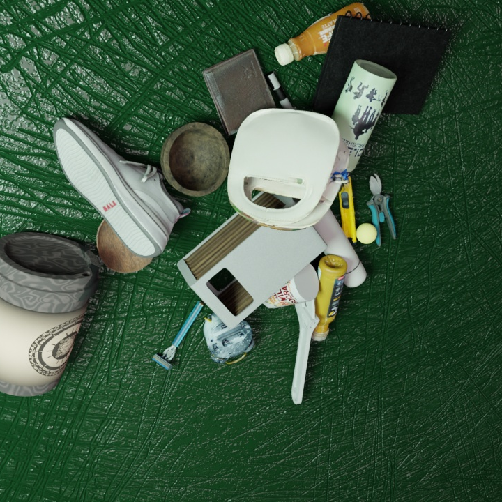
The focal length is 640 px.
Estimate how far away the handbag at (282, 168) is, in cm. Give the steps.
Opposite edges: (228, 167), (347, 167)
Actual span parallel to the image plane ~ 19.8 cm
Apparent span = 347 - 228 = 119 px
Depth = focal length * actual span / apparent span = 640 * 19.8 / 119 = 106.5 cm
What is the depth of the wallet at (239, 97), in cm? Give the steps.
Opposite edges: (208, 67), (235, 133)
Actual span parallel to the image plane ~ 12.1 cm
Apparent span = sqrt((235 - 208)**2 + (133 - 67)**2) = 71 px
Depth = focal length * actual span / apparent span = 640 * 12.1 / 71 = 109.1 cm
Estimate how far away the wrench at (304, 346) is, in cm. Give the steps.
Opposite edges: (305, 301), (301, 402)
Actual span parallel to the image plane ~ 20.4 cm
Apparent span = sqrt((305 - 301)**2 + (402 - 301)**2) = 101 px
Depth = focal length * actual span / apparent span = 640 * 20.4 / 101 = 129.3 cm
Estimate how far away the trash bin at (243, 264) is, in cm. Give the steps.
Opposite edges: (213, 312), (313, 227)
Actual span parallel to the image plane ~ 23.5 cm
Apparent span = sqrt((313 - 213)**2 + (312 - 227)**2) = 131 px
Depth = focal length * actual span / apparent span = 640 * 23.5 / 131 = 114.8 cm
